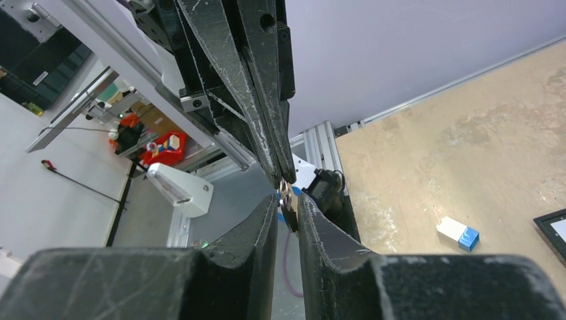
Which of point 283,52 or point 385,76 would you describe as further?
point 385,76

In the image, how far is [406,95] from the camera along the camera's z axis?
31.30 inches

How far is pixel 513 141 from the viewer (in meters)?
0.574

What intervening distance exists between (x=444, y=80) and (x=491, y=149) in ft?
0.854

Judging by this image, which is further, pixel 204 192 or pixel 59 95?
pixel 59 95

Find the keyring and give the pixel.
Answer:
(288, 202)

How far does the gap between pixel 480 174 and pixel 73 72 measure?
3.435m

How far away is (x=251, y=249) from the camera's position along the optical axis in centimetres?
7.7

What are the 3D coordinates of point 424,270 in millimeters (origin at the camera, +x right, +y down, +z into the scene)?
(15, 12, 32)

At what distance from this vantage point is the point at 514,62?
69.5 cm

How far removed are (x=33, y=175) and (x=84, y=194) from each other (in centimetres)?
38.9

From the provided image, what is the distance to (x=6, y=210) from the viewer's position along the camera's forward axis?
6.345ft

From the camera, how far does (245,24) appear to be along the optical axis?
0.144 meters

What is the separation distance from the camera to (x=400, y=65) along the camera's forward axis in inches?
28.76

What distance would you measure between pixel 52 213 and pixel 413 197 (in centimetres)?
260.2

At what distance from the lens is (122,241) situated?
2.458 m

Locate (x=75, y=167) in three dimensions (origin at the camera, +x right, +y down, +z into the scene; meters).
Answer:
(-1.856, 0.026, 2.495)

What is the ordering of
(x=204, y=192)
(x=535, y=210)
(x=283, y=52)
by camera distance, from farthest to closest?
(x=204, y=192) → (x=535, y=210) → (x=283, y=52)
